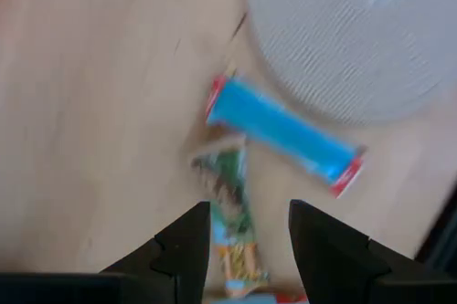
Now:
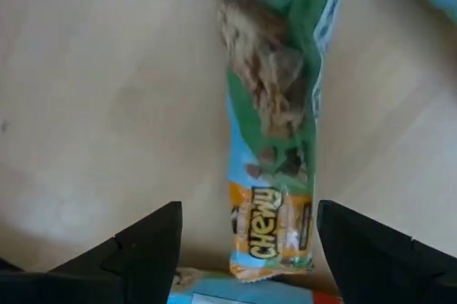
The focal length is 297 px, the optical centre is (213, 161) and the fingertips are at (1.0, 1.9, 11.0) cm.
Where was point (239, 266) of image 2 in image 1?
[231, 289]
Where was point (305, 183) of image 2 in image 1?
[251, 237]
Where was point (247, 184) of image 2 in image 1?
[222, 245]
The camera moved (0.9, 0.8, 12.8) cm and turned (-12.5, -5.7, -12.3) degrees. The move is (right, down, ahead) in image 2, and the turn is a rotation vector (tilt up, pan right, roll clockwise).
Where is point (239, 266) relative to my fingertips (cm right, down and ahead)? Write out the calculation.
Match in image 1: (231, 289)
Lens distortion: small
Corrected for the turn = (231, 289) rotated by (12.5, 5.7, 12.3) degrees = (239, 223)
Parallax in y = 223 - 266 = -43 px
Pixels from centre = 223 - 161 = 62 px
Depth = (focal length * move down - pixels from centre * move ahead) / parallax = (297 * 0.8 - 62 * 12.8) / (-43) = (237.6 - 793.6) / (-43) = -556 / (-43) = 12.9 cm
Right of the camera = (x - centre x) * depth / focal length = (239 - 213) * 12.9 / 297 = 1.1 cm
Down from the camera = (y - centre y) * depth / focal length = (266 - 161) * 12.9 / 297 = 4.6 cm
From the fingertips = (right, down, depth) - fingertips = (1.1, 4.6, 12.9) - (1.0, 1.9, 11.0) = (0.1, 2.7, 1.9) cm
Between the fingers? no
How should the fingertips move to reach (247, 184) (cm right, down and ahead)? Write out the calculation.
Match in image 1: (222, 245)
Lens distortion: small
Corrected for the turn = (222, 245) rotated by (12.5, 5.7, 12.3) degrees = (240, 182)
Parallax in x = 240 - 247 = -7 px, too small to triangulate
Estimated depth: about 11.9 cm
Right of the camera = (x - centre x) * depth / focal length = (247 - 213) * 11.9 / 297 = 1.4 cm
Down from the camera = (y - centre y) * depth / focal length = (184 - 161) * 11.9 / 297 = 0.9 cm
From the fingertips = (right, down, depth) - fingertips = (1.4, 0.9, 11.9) - (1.0, 1.9, 11.0) = (0.4, -1.0, 0.9) cm
Between the fingers? maybe
